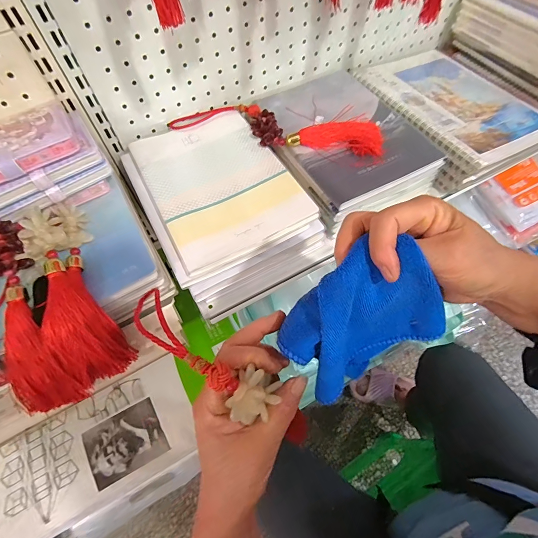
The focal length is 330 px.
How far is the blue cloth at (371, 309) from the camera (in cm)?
26.1
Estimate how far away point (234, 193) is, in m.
0.441
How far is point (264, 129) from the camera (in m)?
0.482
